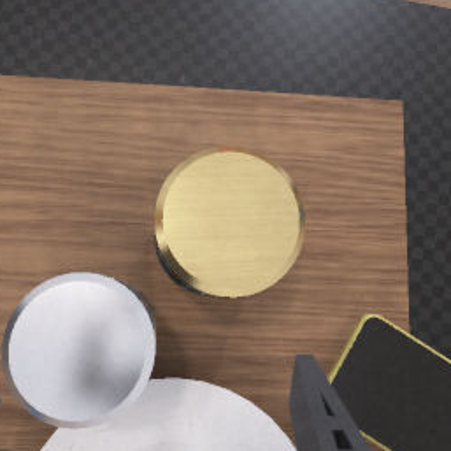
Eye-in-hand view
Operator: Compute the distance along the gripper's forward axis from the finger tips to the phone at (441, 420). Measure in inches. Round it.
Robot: 6 in
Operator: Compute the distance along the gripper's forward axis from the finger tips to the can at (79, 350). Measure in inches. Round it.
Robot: 3 in
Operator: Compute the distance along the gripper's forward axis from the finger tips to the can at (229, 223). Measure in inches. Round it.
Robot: 5 in
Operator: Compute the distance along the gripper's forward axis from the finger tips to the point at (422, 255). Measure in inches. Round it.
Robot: 9 in
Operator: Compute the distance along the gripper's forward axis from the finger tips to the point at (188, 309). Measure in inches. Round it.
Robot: 7 in
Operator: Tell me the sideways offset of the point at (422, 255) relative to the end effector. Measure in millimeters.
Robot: 172 mm right
